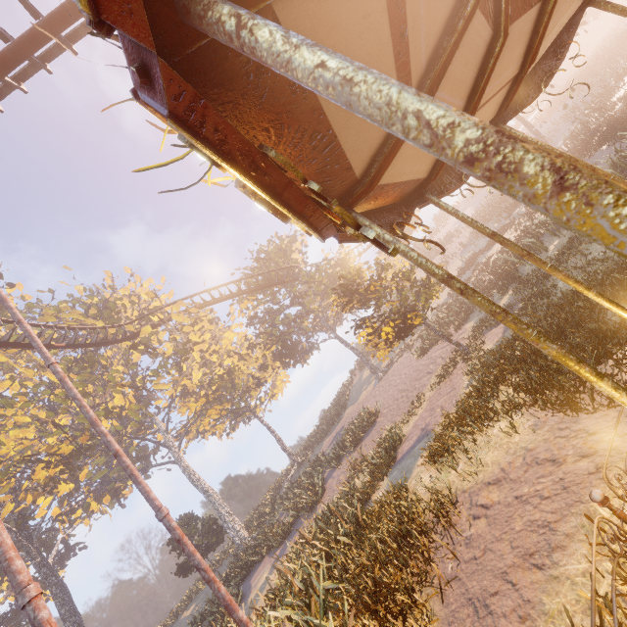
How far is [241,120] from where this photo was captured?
1.53 m

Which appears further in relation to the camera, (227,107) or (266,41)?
(227,107)

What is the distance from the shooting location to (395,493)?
8023 mm

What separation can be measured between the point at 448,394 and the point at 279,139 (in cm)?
1384

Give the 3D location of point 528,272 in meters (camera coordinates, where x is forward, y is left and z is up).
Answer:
(15.20, -10.42, 1.97)

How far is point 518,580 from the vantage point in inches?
157

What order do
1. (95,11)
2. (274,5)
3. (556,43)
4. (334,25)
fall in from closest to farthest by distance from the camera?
(95,11), (274,5), (334,25), (556,43)

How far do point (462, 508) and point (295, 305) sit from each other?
26639mm

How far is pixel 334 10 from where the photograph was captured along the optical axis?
1.37 metres

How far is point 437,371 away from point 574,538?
1353 centimetres

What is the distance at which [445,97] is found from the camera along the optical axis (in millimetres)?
2729

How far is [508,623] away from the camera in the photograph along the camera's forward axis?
3.73m

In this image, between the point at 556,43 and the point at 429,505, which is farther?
the point at 429,505

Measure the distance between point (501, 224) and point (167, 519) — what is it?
113 ft

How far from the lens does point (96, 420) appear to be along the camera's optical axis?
241 inches

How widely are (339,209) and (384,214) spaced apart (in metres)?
2.25

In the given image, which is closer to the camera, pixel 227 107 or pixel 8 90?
pixel 227 107

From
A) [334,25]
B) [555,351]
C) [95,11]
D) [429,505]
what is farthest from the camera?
[429,505]

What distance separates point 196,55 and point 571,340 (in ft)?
29.6

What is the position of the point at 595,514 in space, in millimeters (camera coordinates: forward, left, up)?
(3957, -3555, -2541)

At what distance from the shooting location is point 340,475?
19438 mm

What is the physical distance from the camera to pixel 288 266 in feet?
97.5

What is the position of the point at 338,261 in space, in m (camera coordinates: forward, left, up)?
(35.06, -2.79, 5.86)
